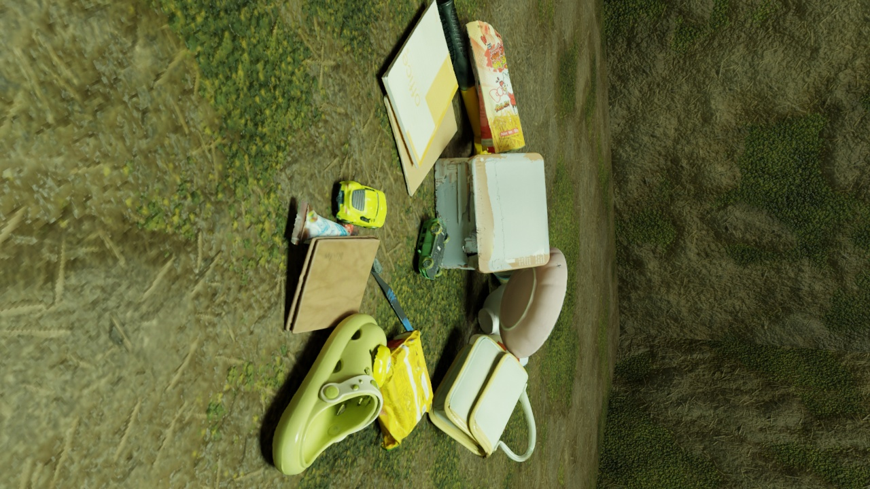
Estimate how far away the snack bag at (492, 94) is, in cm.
102.6
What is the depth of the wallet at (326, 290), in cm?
65.2
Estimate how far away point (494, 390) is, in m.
1.050
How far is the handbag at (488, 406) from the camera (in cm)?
98.1
